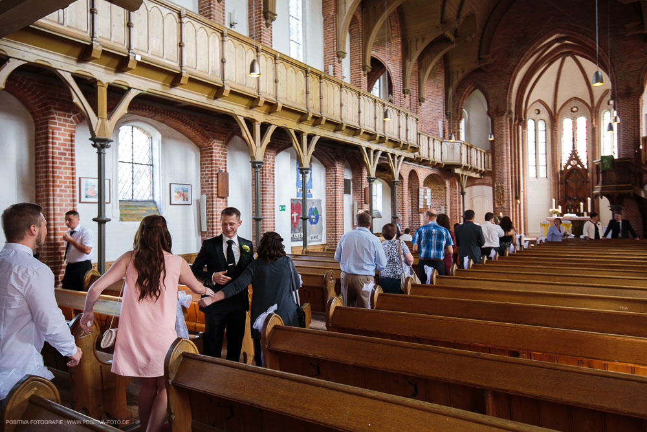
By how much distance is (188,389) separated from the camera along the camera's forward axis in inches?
92.4

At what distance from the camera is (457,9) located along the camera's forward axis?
17.7 meters

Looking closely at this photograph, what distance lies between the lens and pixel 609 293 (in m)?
4.90

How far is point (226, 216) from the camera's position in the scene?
157 inches

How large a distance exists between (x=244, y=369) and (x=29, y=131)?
25.2ft

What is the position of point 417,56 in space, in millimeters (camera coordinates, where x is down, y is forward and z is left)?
(-6736, 18094, -3968)

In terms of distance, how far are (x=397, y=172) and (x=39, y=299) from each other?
1482 cm

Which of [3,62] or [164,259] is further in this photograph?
[3,62]

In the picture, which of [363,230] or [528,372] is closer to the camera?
[528,372]

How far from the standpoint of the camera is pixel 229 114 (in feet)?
33.0

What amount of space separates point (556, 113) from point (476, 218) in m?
10.6

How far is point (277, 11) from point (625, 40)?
1853 cm

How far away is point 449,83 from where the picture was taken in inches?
931

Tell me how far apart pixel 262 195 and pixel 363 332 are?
9.01 metres

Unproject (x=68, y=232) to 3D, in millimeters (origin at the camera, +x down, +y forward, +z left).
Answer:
(260, 6625, 3929)

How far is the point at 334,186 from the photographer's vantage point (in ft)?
51.4

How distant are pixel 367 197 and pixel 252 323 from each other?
13761 mm

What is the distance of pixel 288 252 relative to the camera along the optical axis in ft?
44.7

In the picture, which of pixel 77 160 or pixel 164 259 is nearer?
pixel 164 259

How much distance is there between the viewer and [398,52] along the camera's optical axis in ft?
60.8

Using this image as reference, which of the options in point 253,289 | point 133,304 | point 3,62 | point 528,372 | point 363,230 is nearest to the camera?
point 528,372

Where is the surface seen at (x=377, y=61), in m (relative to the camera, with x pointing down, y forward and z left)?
(-7.04, 19.55, -2.46)

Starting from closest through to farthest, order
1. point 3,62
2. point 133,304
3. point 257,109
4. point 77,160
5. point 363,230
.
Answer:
point 133,304, point 363,230, point 3,62, point 77,160, point 257,109
